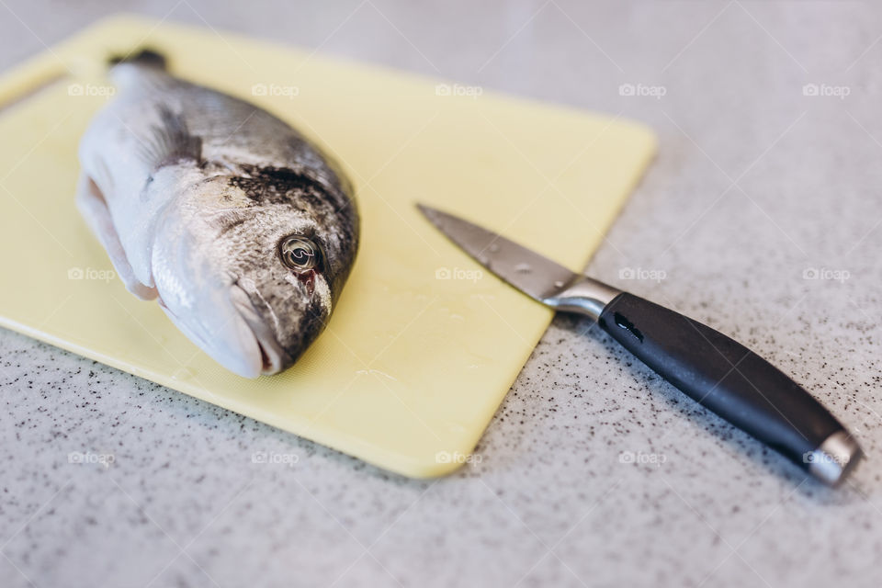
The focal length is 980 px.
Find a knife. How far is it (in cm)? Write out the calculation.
Location: (674, 351)
Endpoints: (421, 204), (858, 457)
Apparent size = √((858 - 421)² + (457 - 204)²) = 505 px
Real size ≈ 18.5 cm
Depth = focal length × real size / apparent size = 980 × 18.5 / 505 = 35.9 cm
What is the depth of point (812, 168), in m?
0.501
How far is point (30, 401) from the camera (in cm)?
37.9
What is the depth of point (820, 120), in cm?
53.7
